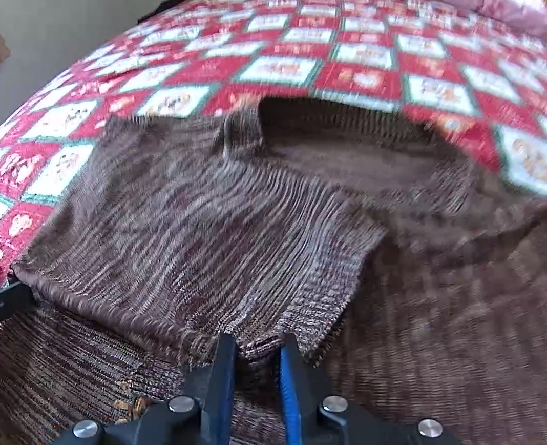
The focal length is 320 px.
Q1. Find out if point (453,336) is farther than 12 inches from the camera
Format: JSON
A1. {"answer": false}

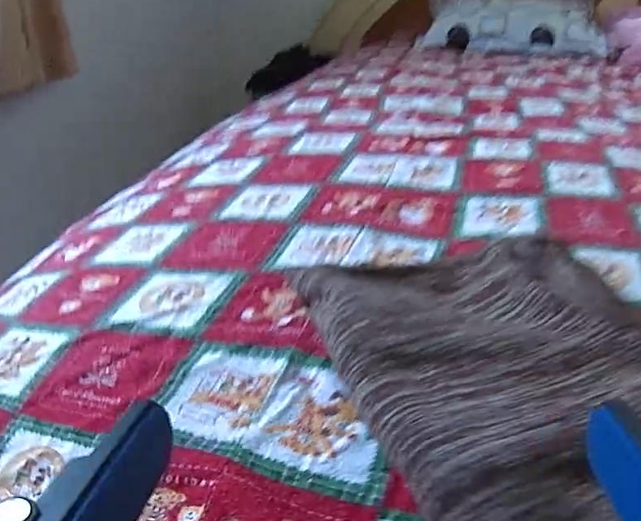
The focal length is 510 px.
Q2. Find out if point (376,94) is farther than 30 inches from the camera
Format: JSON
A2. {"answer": true}

